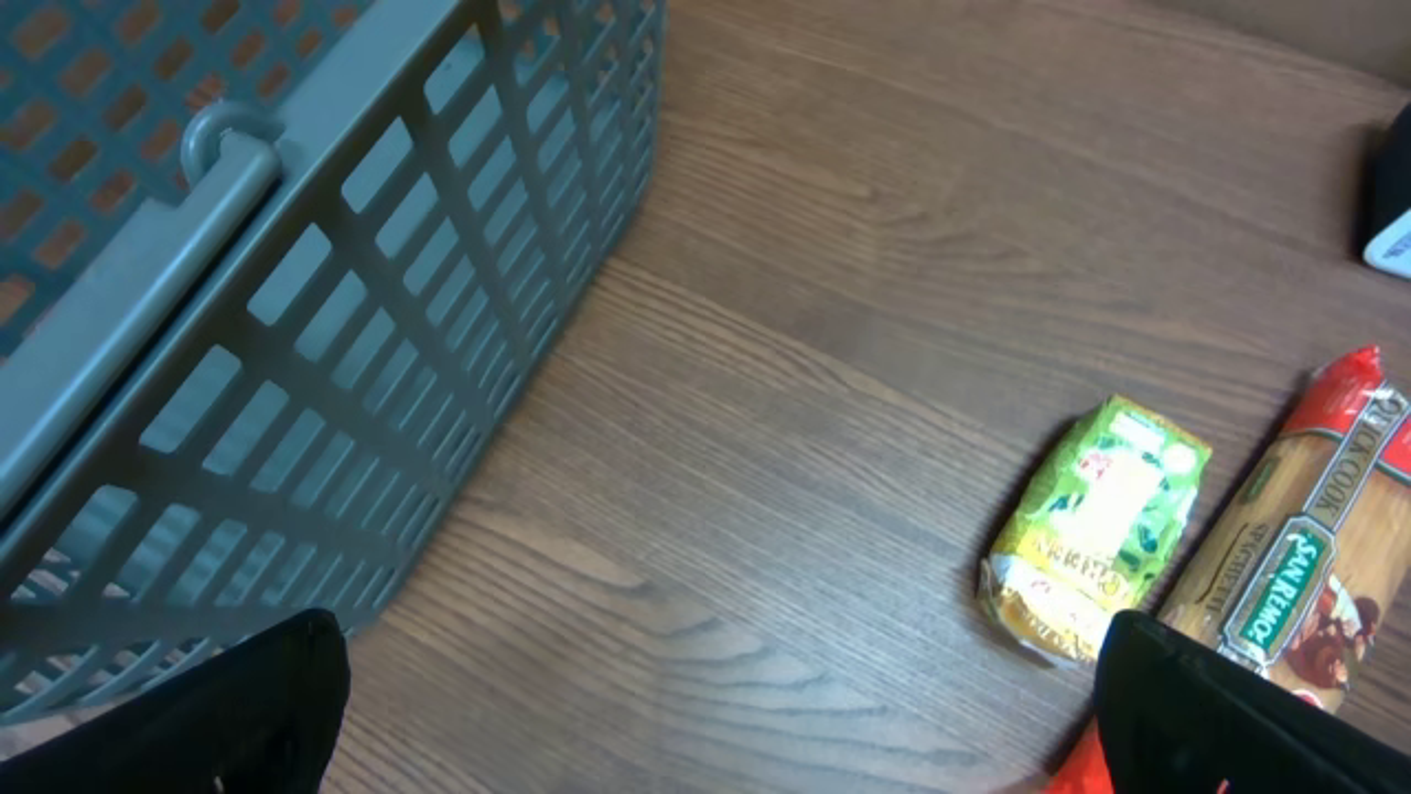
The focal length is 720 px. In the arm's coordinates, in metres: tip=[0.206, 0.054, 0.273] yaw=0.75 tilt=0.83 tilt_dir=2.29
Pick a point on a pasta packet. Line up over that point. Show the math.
Pasta packet: pixel (1081, 554)
Spot straight below the gripper: (688, 672)
Offset right in the picture: about 0.188 m
Offset up in the picture: about 0.054 m
Picture right, in the arm's axes = (cos(yaw), sin(yaw)) = (cos(0.75), sin(0.75)) = (0.732, 0.682)
Picture up, in the arm's axes = (-sin(yaw), cos(yaw)) = (-0.682, 0.732)
Move = offset right * picture right + offset up * picture up = 0.188 * (0.732, 0.682) + 0.054 * (-0.682, 0.732) = (0.101, 0.168) m
Target = tip + move = (0.206, 0.054) + (0.101, 0.168) = (0.307, 0.222) m
Length of the move = sqrt(0.101^2 + 0.168^2) = 0.196 m
Already lined up (within 0.02 m)? 0.196 >= 0.02, so no
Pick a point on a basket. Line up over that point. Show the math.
Basket: pixel (331, 382)
Spot straight below the gripper: (688, 672)
Offset right in the picture: about -0.105 m
Offset up in the picture: about 0.075 m
Picture right, in the arm's axes = (cos(yaw), sin(yaw)) = (cos(0.75), sin(0.75)) = (0.732, 0.682)
Picture up, in the arm's axes = (-sin(yaw), cos(yaw)) = (-0.682, 0.732)
Move = offset right * picture right + offset up * picture up = -0.105 * (0.732, 0.682) + 0.075 * (-0.682, 0.732) = (-0.128, -0.017) m
Target = tip + move = (0.206, 0.054) + (-0.128, -0.017) = (0.078, 0.037) m
Length of the move = sqrt((-0.128)^2 + (-0.017)^2) = 0.129 m
Already lined up (within 0.02 m)? 0.129 >= 0.02, so no
